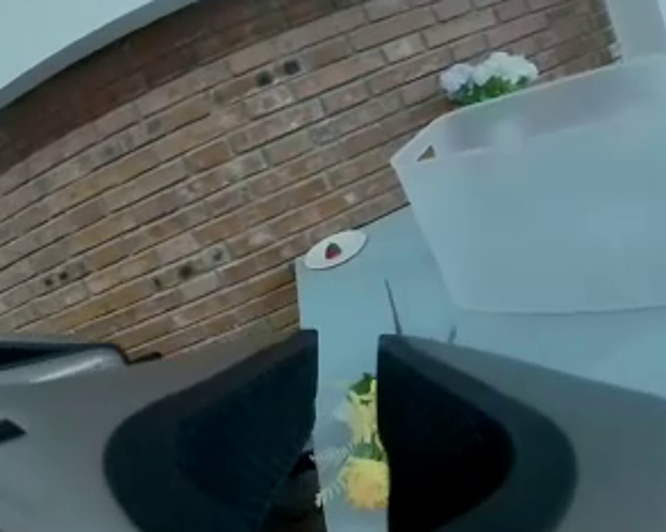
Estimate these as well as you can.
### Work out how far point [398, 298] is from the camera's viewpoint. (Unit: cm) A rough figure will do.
I'd estimate 58 cm.

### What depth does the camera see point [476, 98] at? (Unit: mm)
Point [476, 98] sits about 685 mm away.

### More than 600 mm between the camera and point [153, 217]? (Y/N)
Y.

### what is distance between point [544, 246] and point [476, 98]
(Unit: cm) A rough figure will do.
Around 51 cm.

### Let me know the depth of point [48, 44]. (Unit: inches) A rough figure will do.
About 20 in.

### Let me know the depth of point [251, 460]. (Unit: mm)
Around 89 mm.

